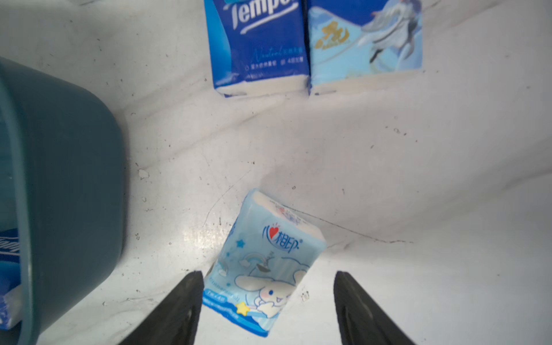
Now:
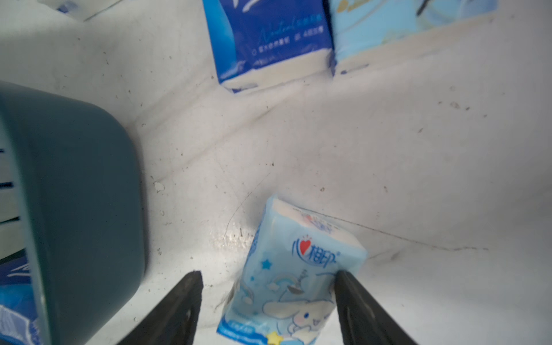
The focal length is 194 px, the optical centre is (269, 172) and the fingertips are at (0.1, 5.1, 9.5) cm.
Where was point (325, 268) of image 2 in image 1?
[289, 252]
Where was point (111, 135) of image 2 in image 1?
[101, 121]
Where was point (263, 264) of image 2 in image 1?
[238, 243]
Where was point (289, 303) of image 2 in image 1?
[257, 279]
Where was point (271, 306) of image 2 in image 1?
[242, 279]
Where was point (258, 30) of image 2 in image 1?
[252, 51]
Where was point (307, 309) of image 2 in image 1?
[272, 287]
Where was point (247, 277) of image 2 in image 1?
[224, 253]
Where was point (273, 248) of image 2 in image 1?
[248, 230]
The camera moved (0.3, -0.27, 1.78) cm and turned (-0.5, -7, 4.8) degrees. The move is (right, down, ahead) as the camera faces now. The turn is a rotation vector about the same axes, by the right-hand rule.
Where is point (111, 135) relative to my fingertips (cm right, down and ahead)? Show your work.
Same point in image 1: (101, 121)
Lens distortion: small
With the camera's turn undone = (101, 121) rotated by (0.5, 7, -4.8) degrees = (135, 136)
Shift in x = 135 - 111 = 24 px
Pixels from centre = 135 - 269 = -134 px
Depth = (focal length * move right - pixels from centre * move ahead) / shift = (194 * 0.3 - (-134) * 1.78) / 24 = (58.2 - (-238.52)) / 24 = 296.72 / 24 = 12.4 cm
Right of the camera ~ -10.1 cm
Down from the camera ~ -2.2 cm
From the fingertips = (right, down, depth) - fingertips = (-10.1, -2.2, 12.4) - (0.1, 5.1, 9.5) = (-10.2, -7.3, 2.9) cm
Between the fingers? no
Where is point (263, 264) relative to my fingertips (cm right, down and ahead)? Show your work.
Same point in image 1: (238, 243)
Lens distortion: small
With the camera's turn undone = (238, 243) rotated by (0.5, 7, -4.8) degrees = (268, 242)
Shift in y = 242 - 264 = -22 px
Pixels from centre = 242 - 172 = 70 px
Depth = (focal length * move down - pixels from centre * move ahead) / shift = (194 * (-0.27) - 70 * 1.78) / (-22) = (-52.38 - 124.6) / (-22) = -176.98 / (-22) = 8.0 cm
Right of the camera ~ -0.3 cm
Down from the camera ~ 3.5 cm
From the fingertips = (right, down, depth) - fingertips = (-0.3, 3.5, 8.0) - (0.1, 5.1, 9.5) = (-0.4, -1.6, -1.5) cm
Between the fingers? no
